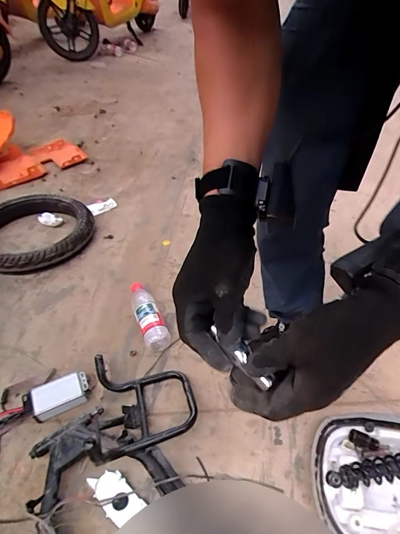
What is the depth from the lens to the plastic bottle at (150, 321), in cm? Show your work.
Opposite edges: (134, 283), (162, 350)
True size parallel to the image plane ≈ 19.6 cm
Size in pixels = √((162 − 134)² + (350 − 283)²) = 73 px
Focal length ≈ 330 px
Distance from the camera = focal length × true size / size in pixels = 330 × 19.6 / 73 = 88.6 cm
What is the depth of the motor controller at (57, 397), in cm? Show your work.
Opposite edges: (26, 409), (89, 383)
True size parallel to the image plane ≈ 15.3 cm
Size in pixels = √((89 − 26)² + (409 − 383)²) = 68 px
Distance from the camera = focal length × true size / size in pixels = 330 × 15.3 / 68 = 74.2 cm
